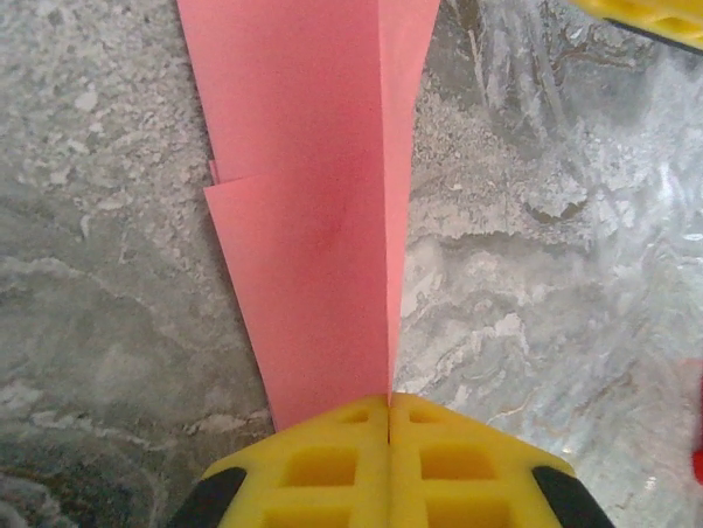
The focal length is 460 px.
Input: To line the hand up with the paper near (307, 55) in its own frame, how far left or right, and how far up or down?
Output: left 0.017 m and up 0.067 m
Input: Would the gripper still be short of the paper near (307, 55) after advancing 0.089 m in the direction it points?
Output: no
